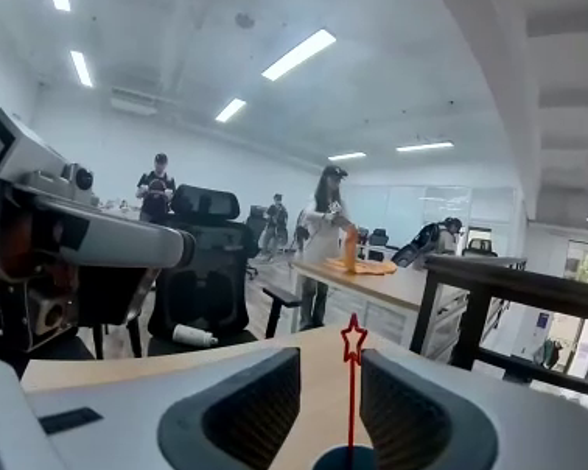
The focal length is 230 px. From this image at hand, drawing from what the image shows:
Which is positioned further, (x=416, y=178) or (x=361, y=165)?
(x=361, y=165)

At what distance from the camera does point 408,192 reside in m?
5.644

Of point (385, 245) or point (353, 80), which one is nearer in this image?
point (353, 80)

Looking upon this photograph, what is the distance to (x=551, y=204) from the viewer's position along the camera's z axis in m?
4.188

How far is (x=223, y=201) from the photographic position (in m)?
1.333

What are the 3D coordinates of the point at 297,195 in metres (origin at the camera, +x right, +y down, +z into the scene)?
(0.102, -1.195, 7.026)

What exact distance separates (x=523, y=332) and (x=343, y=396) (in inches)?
348.92

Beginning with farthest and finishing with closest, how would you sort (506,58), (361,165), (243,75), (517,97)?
(361,165) → (243,75) → (517,97) → (506,58)

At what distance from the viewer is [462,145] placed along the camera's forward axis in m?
4.648

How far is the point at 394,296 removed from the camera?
44.79 inches

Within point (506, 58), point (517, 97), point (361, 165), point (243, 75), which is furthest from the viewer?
point (361, 165)

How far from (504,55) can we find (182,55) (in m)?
4.698

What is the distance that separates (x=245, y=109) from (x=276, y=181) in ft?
6.911

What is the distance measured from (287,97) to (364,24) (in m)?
2.645

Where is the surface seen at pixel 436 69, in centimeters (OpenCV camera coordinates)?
(222.7, -275.9, 291.3)

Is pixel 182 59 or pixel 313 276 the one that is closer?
pixel 313 276

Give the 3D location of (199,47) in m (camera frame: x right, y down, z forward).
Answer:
(-1.695, -3.119, 3.300)

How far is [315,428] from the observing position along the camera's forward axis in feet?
1.100

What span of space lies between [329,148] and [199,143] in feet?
12.221

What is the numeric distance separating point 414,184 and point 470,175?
145.1 centimetres

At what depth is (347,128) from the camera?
19.243 ft

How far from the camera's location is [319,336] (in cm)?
63.9

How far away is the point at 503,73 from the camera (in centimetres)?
95.0
